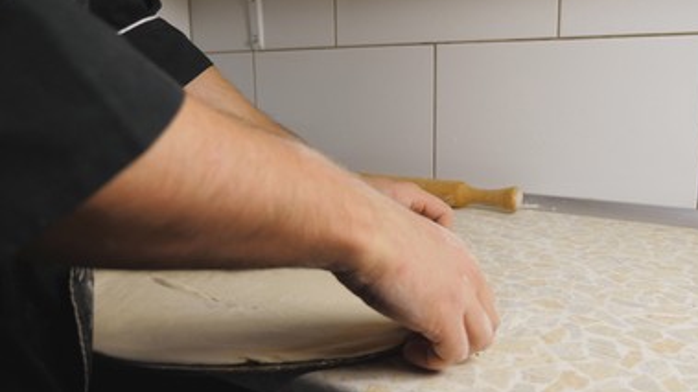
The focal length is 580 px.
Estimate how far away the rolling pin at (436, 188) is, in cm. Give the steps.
Edges: (363, 175), (521, 192)
Real size ≈ 24.1 cm
Size in the image = sqrt((521 - 363)^2 + (192 - 175)^2) = 159 px
Depth = focal length * real size / size in the image = 580 * 24.1 / 159 = 87.9 cm
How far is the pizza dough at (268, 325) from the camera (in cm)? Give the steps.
Edges: (93, 331), (406, 331)
Real size ≈ 26.4 cm
Size in the image = 406 - 93 = 313 px
Depth = focal length * real size / size in the image = 580 * 26.4 / 313 = 48.9 cm
